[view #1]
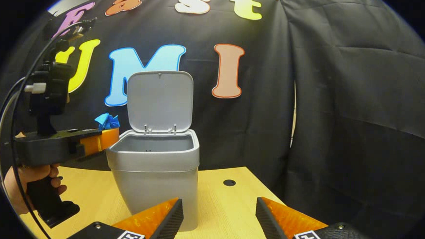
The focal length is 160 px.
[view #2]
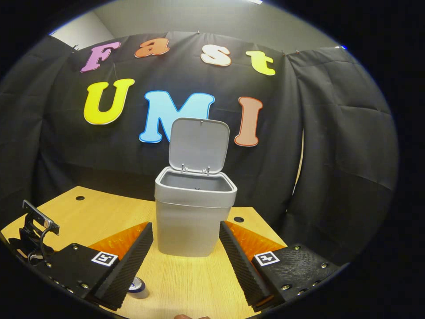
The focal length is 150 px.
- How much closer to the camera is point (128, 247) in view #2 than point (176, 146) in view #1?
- 367 mm.
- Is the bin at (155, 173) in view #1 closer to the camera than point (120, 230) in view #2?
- Yep.
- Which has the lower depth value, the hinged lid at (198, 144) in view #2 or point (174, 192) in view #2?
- Point (174, 192) in view #2.
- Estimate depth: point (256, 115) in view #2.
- 683 mm.
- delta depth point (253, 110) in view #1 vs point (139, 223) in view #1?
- 661 mm.
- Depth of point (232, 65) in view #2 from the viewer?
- 615 mm.
